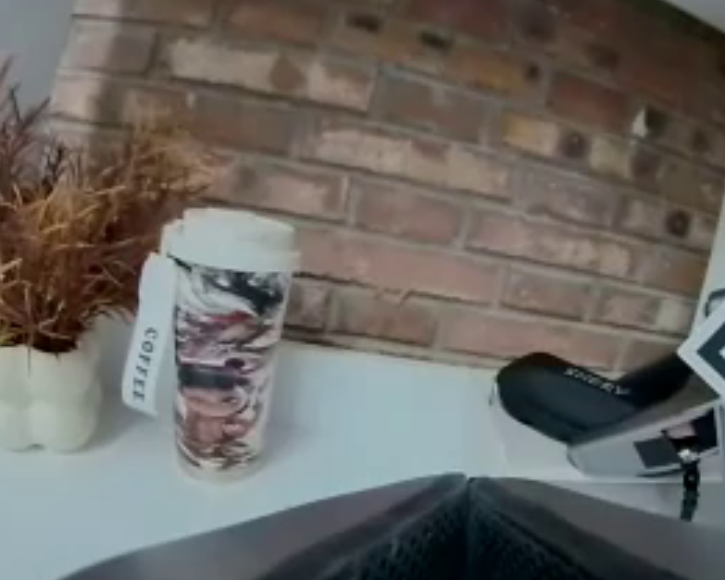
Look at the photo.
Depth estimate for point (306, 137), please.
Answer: Roughly 16.6 inches
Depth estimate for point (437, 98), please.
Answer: Roughly 16.1 inches
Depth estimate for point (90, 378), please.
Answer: Roughly 12.0 inches
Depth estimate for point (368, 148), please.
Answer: Roughly 16.6 inches
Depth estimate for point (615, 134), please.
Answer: Roughly 16.1 inches
